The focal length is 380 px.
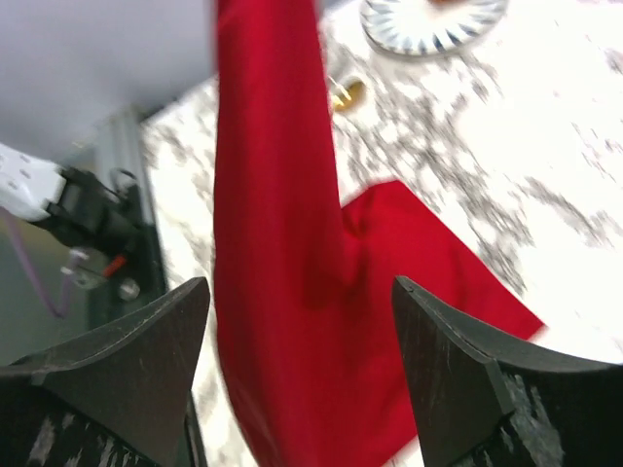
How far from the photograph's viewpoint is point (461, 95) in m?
0.489

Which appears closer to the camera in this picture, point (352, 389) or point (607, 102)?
point (352, 389)

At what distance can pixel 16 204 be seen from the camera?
42.4cm

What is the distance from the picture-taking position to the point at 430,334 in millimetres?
101

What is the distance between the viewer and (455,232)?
42.3 centimetres

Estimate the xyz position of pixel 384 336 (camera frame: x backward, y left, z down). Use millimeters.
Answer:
(-399, -74, 105)

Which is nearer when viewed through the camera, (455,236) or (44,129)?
(455,236)

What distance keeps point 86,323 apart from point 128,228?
150 millimetres

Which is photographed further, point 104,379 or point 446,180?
point 446,180

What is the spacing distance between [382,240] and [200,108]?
416 millimetres

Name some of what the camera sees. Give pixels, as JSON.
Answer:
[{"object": "napkin", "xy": [278, 243]}]

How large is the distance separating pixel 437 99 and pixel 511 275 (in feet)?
0.820

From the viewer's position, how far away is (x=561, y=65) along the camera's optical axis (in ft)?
1.509

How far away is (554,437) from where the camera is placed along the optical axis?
5.5 cm

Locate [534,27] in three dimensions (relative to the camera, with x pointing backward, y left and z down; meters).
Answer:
(-0.494, -0.289, -0.272)

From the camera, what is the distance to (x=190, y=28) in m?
0.637

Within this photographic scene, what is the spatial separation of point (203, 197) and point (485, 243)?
1.277 ft

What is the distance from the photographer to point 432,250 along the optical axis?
1.371 ft
